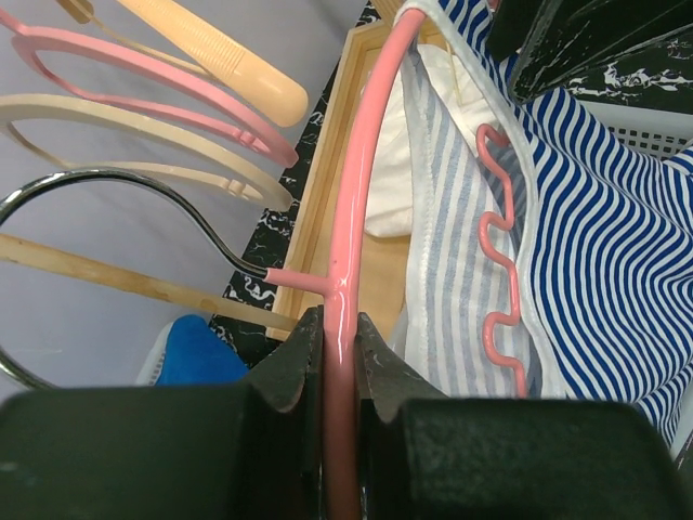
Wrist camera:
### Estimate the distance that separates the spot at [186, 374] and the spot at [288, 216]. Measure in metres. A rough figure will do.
Best guess: 0.33 metres.

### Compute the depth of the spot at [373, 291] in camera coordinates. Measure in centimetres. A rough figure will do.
Around 63 centimetres.

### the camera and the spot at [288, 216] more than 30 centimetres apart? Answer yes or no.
yes

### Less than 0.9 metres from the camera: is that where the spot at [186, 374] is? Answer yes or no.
yes

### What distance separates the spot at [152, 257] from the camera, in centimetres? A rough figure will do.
Roughly 68 centimetres.

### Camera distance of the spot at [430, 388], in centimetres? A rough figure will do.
The spot at [430, 388] sits about 8 centimetres away.

